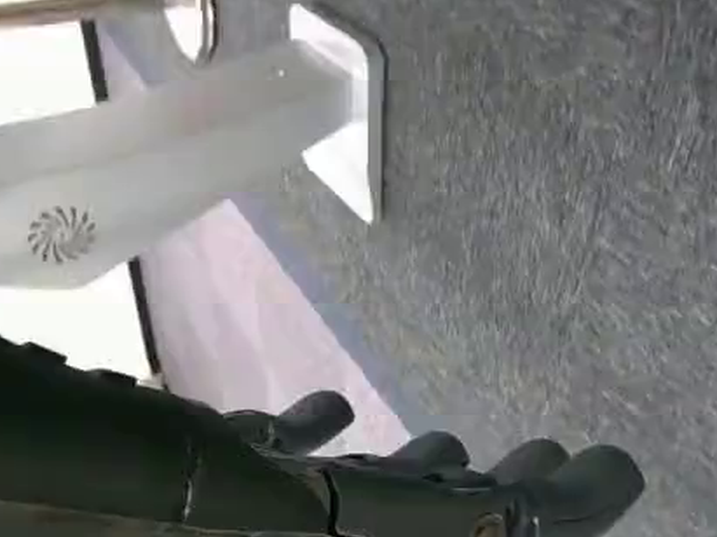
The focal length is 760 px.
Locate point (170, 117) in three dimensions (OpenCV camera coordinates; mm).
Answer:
(-297, -242, 1238)

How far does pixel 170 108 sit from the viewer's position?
1.255 m

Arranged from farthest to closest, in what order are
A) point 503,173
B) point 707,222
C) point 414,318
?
1. point 414,318
2. point 503,173
3. point 707,222

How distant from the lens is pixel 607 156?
85.6 centimetres

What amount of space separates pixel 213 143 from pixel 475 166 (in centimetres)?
41.6

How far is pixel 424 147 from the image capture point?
1233 millimetres

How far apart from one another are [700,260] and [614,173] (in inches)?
5.64

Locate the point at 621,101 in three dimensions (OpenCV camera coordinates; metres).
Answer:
(0.293, -0.185, 0.810)

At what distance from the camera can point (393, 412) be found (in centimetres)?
174.1

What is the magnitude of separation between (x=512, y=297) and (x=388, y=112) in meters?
0.396

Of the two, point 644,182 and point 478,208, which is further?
point 478,208

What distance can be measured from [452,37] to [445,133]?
0.156 metres

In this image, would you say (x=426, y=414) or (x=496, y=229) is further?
(x=426, y=414)

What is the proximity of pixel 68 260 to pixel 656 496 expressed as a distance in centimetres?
92.4

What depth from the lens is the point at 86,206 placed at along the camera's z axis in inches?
46.02

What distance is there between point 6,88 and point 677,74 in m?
3.340

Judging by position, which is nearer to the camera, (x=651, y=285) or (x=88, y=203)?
(x=651, y=285)

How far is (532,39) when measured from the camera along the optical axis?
0.907 meters

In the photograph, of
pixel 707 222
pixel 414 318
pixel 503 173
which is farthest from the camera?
pixel 414 318

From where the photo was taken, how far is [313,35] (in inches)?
54.83

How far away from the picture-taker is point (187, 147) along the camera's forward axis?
3.934 ft

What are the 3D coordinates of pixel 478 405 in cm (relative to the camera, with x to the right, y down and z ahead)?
(22.0, 24.7, 135.6)

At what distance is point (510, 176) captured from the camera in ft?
3.431
